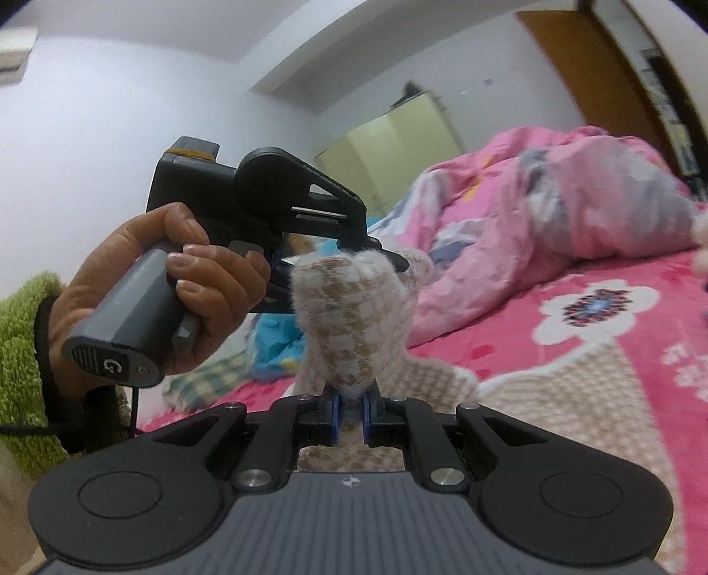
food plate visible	No.
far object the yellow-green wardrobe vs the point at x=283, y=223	The yellow-green wardrobe.
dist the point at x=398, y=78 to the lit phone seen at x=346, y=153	Not in the image.
